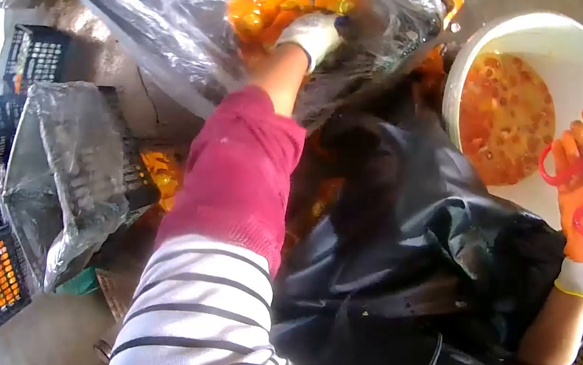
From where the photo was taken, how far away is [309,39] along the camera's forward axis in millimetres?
358

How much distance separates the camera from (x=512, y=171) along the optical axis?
1.520 ft

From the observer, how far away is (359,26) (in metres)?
0.436

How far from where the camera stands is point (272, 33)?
0.464 meters

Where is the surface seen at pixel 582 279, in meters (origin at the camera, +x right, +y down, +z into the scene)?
(0.286, 0.105, 0.171)

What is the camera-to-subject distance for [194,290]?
14.4cm

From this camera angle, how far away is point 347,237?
29.4 cm

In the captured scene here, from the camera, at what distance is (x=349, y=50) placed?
0.426 m

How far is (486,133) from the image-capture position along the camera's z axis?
466 mm

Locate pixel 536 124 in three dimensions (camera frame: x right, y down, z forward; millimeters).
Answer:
(481, -118, 423)

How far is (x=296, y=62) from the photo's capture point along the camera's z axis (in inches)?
12.77
